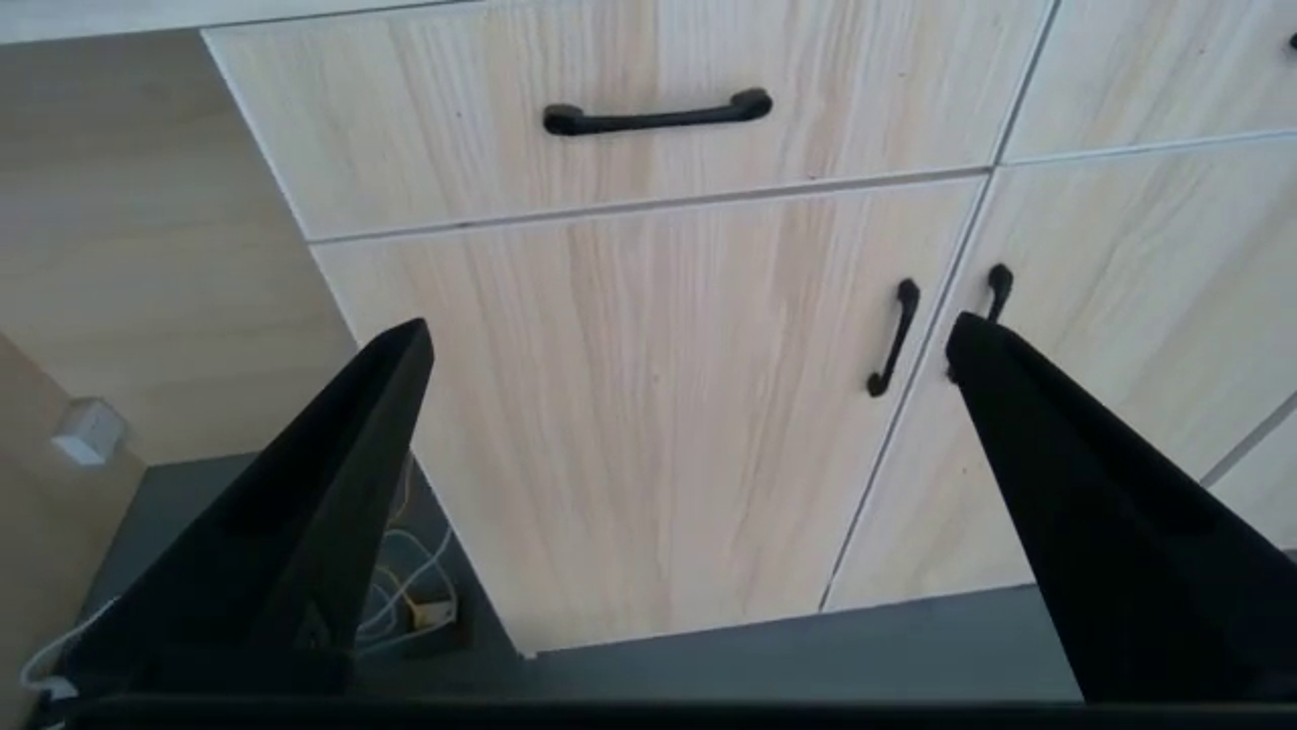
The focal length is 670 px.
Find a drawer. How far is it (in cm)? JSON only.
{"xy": [394, 100], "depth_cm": 35.9}
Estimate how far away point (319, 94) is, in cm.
35.1
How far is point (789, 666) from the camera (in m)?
0.998
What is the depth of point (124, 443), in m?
1.213
